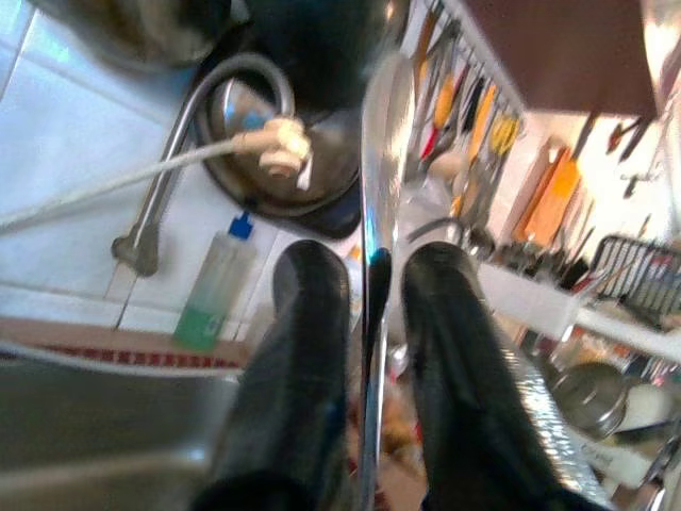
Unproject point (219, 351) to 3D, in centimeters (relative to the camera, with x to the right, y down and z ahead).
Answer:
(-17.9, 14.2, 62.1)

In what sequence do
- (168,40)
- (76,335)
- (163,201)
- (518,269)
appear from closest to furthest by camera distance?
(168,40)
(76,335)
(163,201)
(518,269)

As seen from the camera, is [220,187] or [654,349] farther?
[654,349]

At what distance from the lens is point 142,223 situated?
49.6 cm

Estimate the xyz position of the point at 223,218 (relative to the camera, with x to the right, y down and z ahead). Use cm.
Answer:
(-17.5, -5.2, 63.1)

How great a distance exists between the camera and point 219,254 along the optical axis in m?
0.60

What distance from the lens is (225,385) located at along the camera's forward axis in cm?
59.5

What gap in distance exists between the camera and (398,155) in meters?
0.12

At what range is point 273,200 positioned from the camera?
601 mm

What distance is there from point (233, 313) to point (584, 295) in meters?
0.72

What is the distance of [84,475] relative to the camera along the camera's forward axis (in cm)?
48.8

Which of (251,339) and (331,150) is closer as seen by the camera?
(331,150)

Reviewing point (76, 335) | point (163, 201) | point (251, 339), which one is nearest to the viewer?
point (76, 335)

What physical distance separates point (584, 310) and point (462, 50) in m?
0.63

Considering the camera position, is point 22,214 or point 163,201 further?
point 163,201

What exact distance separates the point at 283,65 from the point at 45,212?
1.016 ft

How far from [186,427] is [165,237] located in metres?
0.26

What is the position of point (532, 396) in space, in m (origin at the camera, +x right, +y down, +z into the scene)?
(0.029, 0.022, 0.065)

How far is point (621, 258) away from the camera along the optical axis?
3.567ft

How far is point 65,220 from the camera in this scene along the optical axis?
48.8 cm

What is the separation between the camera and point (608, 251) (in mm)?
1122

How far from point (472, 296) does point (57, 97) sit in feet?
1.69

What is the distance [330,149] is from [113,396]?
1.356 feet
